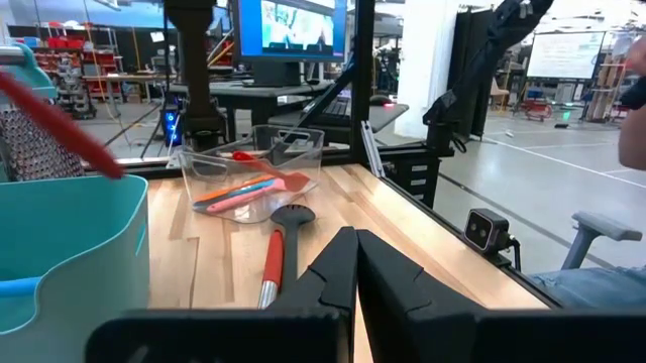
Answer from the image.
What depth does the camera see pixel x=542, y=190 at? 2745 mm from the camera.
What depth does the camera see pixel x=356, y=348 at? 281 mm from the camera.
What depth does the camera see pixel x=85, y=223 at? 328 mm from the camera.
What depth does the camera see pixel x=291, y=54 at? 1148 mm from the camera.
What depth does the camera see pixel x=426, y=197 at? 901 mm from the camera.
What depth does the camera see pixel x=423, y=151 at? 849 mm from the camera.
